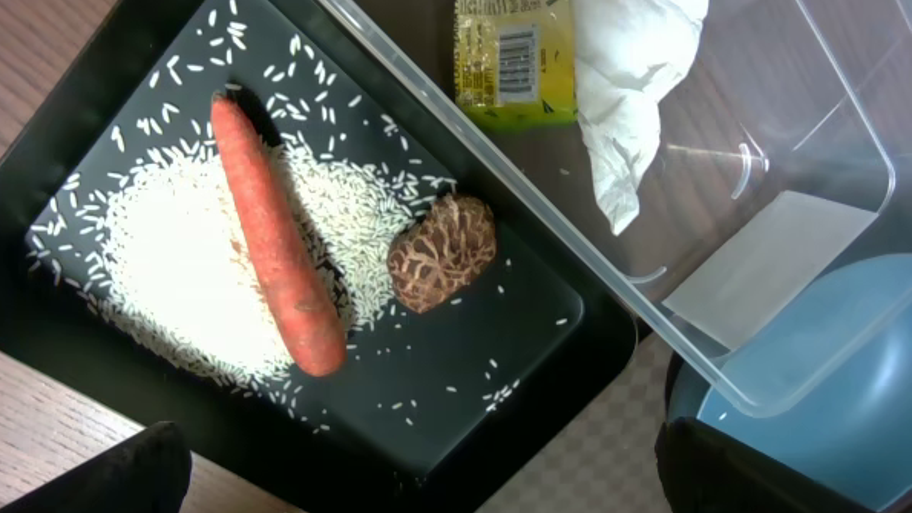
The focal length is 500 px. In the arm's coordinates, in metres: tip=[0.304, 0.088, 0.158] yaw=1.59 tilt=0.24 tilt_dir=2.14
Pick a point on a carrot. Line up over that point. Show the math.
Carrot: at (301, 305)
Where the gripper would land: (355, 231)
Offset right in the picture ≈ -0.028 m
Offset up in the picture ≈ -0.027 m
Picture right, in the arm's axes = (cos(yaw), sin(yaw)) = (cos(1.59), sin(1.59)) = (-0.019, 1.000)
Picture up, in the arm's axes = (-sin(yaw), cos(yaw)) = (-1.000, -0.019)
Move = offset right · picture right + offset up · picture up = -0.028 · (-0.019, 1.000) + (-0.027) · (-1.000, -0.019) = (0.028, -0.027) m
Goal = tip + move = (0.304, 0.088) + (0.028, -0.027) = (0.332, 0.061) m
Distance to move = √(0.028² + (-0.027)²) = 0.039 m
Lined up before moving (within 0.02 m)? 0.039 ≥ 0.02, so no
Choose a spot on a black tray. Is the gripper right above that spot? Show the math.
Black tray: at (393, 478)
Where the gripper would land: (355, 231)
Offset right in the picture ≈ 0.018 m
Offset up in the picture ≈ -0.160 m
Picture right, in the arm's axes = (cos(yaw), sin(yaw)) = (cos(1.59), sin(1.59)) = (-0.019, 1.000)
Picture up, in the arm's axes = (-sin(yaw), cos(yaw)) = (-1.000, -0.019)
Move = offset right · picture right + offset up · picture up = 0.018 · (-0.019, 1.000) + (-0.160) · (-1.000, -0.019) = (0.160, 0.021) m
Goal = tip + move = (0.304, 0.088) + (0.160, 0.021) = (0.464, 0.109) m
Distance to move = √(0.160² + 0.021²) = 0.161 m
Lined up (within 0.02 m)? 0.161 ≥ 0.02, so no
